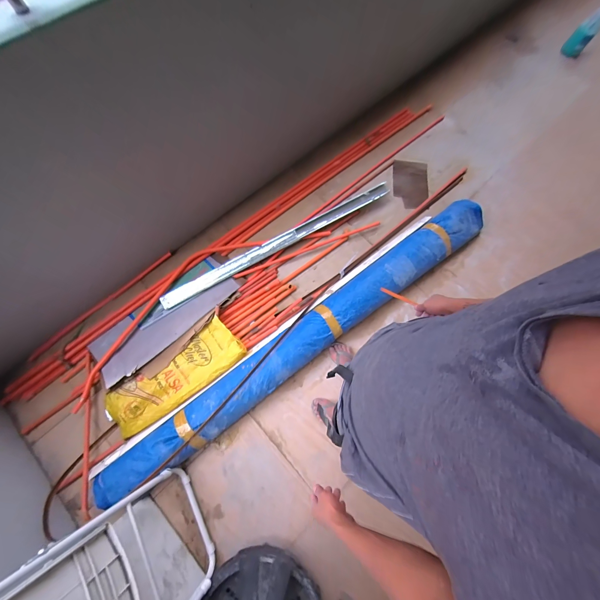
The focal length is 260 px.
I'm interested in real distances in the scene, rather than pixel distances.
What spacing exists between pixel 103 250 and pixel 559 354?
1.72 m

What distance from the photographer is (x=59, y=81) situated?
3.135 feet

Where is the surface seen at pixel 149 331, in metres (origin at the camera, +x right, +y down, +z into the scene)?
(-0.767, 0.159, 1.314)

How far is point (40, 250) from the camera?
3.933ft

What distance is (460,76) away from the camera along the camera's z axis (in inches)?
79.43

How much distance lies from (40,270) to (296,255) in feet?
4.10

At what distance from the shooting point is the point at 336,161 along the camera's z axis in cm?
172.8

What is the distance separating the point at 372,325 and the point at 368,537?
1.08 m

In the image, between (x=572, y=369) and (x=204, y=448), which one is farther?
(x=204, y=448)

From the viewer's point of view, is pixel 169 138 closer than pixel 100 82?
No

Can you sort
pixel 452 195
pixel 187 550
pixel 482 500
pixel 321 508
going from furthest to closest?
pixel 452 195, pixel 187 550, pixel 321 508, pixel 482 500

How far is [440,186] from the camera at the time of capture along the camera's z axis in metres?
1.72

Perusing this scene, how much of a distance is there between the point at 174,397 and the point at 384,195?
1605 millimetres

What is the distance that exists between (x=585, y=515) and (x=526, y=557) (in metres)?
0.04

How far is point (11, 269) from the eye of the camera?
1.17 metres

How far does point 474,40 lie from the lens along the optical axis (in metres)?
1.87

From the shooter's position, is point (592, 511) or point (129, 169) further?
point (129, 169)

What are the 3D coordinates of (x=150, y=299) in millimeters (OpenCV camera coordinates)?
(-798, -1, 1373)

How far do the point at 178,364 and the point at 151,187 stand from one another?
2.973 ft

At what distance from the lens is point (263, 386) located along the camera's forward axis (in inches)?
48.60

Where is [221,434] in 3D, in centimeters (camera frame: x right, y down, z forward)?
(-37.6, 64.5, 123.7)

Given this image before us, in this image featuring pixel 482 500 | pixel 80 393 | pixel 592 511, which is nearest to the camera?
pixel 592 511

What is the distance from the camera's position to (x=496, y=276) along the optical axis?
154.7cm
